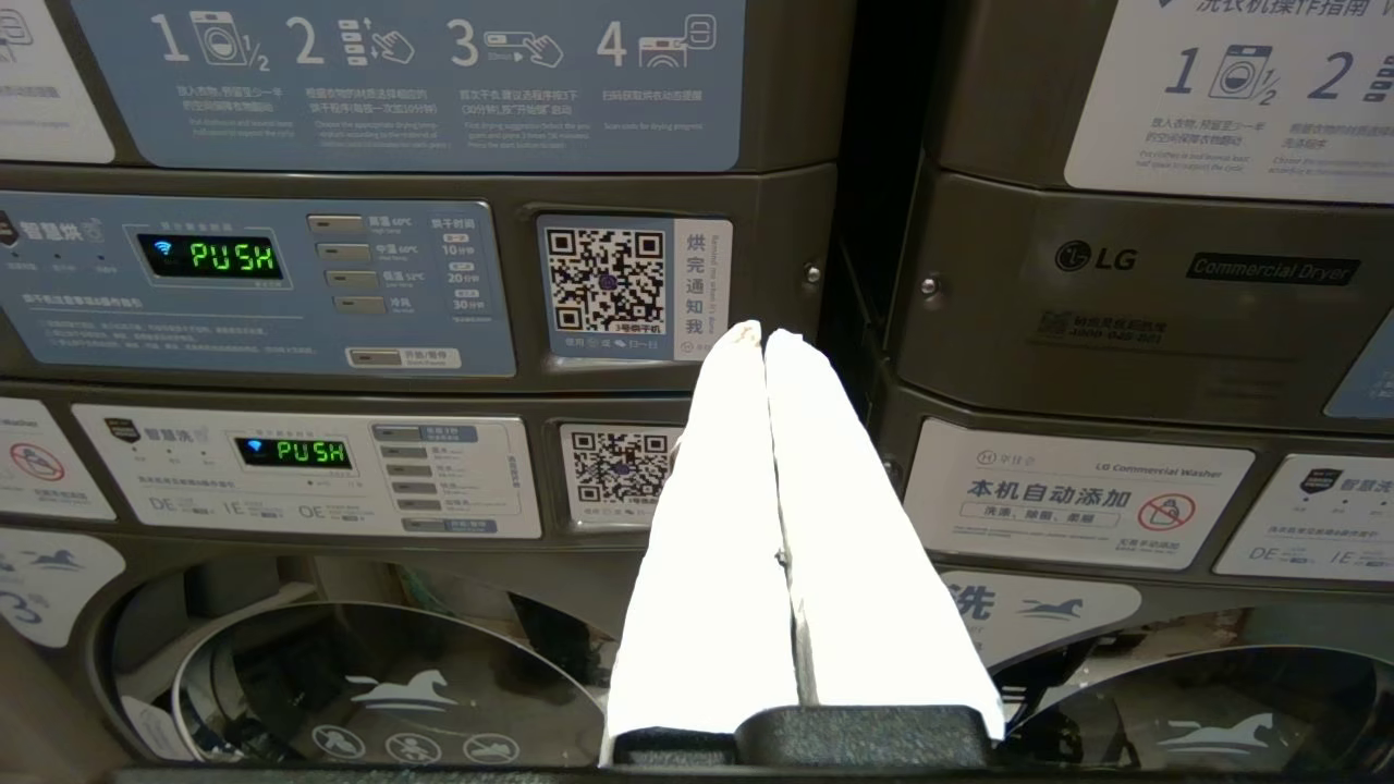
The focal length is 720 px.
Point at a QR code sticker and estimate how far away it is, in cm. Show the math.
Position in the image: (607, 262)
Endpoints: (550, 279), (665, 282)
Size in pixels = √((665 − 550)² + (282 − 279)²) = 115 px
True size ≈ 6.2 cm
Depth = focal length × true size / size in pixels = 720 × 6.2 / 115 = 38.8 cm
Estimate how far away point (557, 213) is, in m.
0.358
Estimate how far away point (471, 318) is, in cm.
39.0
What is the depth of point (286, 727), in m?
0.702
